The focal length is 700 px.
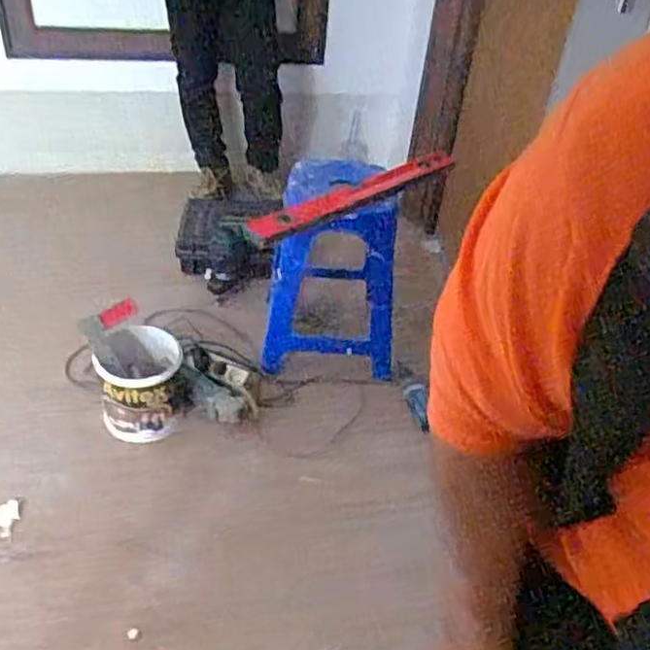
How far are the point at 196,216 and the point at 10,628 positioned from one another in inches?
42.52

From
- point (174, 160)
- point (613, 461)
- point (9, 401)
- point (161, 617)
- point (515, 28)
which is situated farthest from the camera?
point (174, 160)

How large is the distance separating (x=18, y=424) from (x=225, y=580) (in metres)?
0.555

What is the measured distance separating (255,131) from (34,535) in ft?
4.352

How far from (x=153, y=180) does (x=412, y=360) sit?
100.7 cm

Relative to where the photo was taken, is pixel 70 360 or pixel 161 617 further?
pixel 70 360

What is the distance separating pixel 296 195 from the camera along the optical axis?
1508mm

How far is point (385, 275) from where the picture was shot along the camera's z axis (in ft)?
5.251

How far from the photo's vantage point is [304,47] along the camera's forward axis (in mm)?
2177

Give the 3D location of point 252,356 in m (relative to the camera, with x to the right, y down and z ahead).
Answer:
(-0.166, 0.072, 1.595)

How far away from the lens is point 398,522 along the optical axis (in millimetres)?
1369

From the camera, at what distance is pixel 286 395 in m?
1.567

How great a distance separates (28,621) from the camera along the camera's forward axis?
1.172 m

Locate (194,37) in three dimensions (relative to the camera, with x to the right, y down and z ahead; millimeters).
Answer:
(-344, -759, 1859)

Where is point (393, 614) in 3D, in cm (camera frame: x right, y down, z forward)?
(12.1, 50.6, 121.5)

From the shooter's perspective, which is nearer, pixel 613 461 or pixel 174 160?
pixel 613 461

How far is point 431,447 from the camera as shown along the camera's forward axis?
4.858 ft

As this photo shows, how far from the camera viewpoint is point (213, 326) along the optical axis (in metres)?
1.731

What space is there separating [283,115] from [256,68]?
0.211 m

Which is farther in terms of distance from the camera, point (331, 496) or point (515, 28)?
point (515, 28)

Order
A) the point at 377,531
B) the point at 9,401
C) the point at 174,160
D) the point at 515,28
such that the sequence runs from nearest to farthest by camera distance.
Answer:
1. the point at 377,531
2. the point at 9,401
3. the point at 515,28
4. the point at 174,160

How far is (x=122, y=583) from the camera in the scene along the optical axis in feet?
4.065

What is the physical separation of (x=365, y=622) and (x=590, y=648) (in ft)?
2.381
